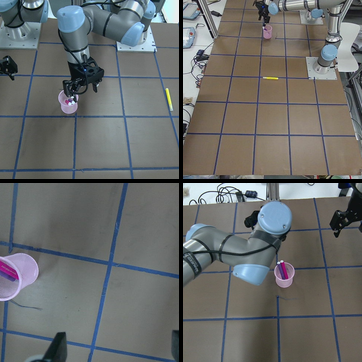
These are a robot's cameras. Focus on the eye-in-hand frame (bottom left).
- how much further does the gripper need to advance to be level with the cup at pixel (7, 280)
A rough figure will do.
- 253 millimeters
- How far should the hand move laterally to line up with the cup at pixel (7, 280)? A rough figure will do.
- left by 245 millimeters
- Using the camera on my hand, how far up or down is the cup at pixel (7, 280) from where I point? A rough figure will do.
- up by 10 millimeters
